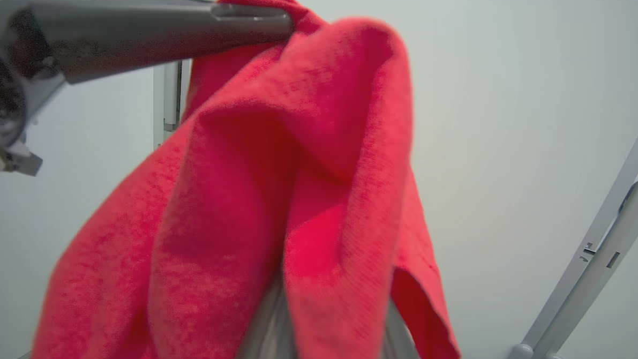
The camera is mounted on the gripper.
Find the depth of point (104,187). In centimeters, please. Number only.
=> 54.2
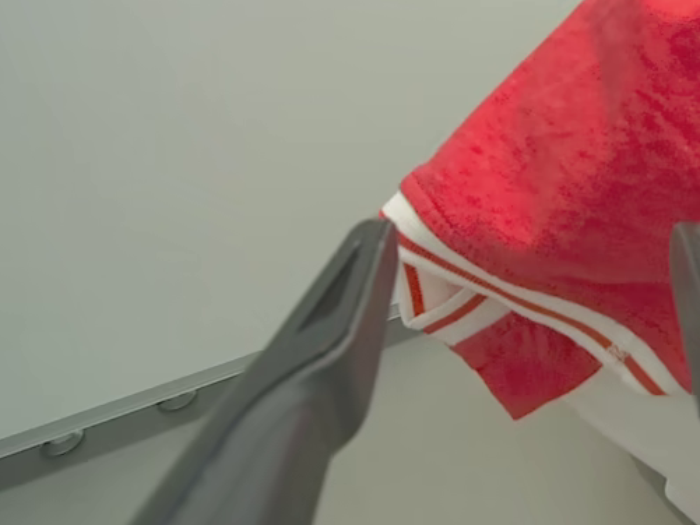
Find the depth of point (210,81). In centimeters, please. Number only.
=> 55.6
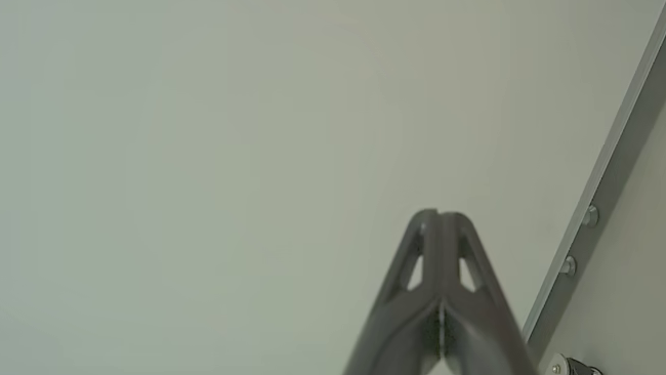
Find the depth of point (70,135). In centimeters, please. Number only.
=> 67.1
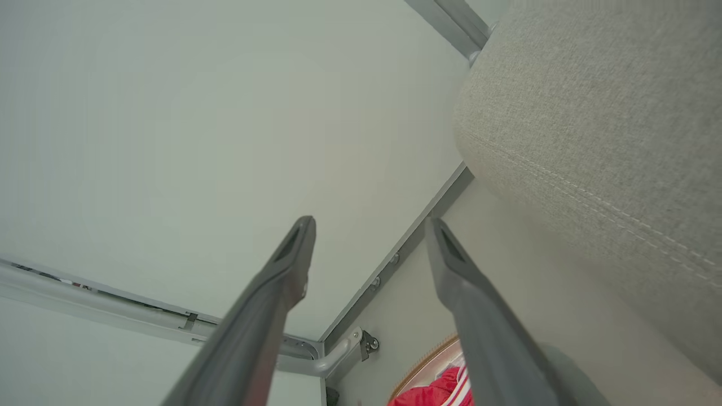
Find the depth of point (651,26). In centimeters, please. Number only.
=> 16.3
